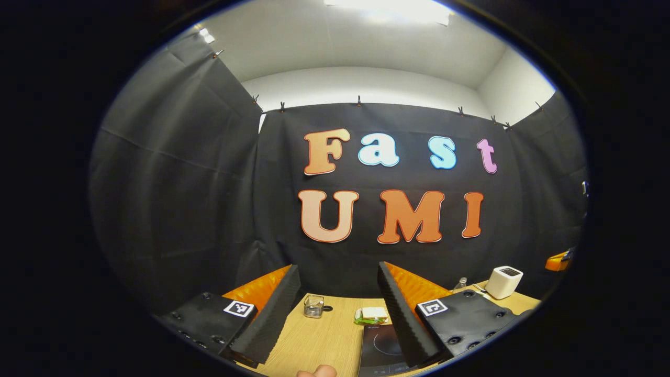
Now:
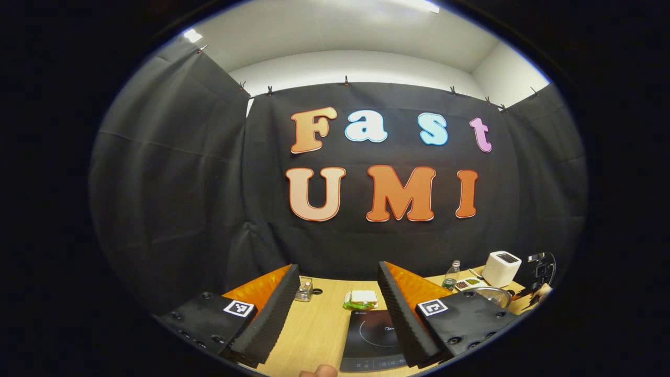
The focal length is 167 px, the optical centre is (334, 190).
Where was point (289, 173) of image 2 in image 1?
[301, 194]
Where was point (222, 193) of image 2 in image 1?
[233, 211]
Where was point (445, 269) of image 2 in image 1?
[452, 286]
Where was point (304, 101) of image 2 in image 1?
[317, 121]
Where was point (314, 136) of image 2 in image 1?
[328, 159]
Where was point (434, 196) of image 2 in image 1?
[442, 219]
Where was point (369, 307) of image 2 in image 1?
[380, 322]
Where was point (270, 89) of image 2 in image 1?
[282, 105]
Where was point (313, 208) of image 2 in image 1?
[325, 230]
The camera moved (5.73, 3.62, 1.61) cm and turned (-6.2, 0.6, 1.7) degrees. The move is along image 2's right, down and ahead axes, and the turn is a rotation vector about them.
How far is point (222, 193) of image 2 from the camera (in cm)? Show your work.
Match in image 1: (233, 211)
Lens distortion: too large to triangulate
Estimated depth ≈ 70.5 cm
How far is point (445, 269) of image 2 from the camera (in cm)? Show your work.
Match in image 1: (452, 286)
Lens distortion: too large to triangulate
Estimated depth ≈ 70.1 cm
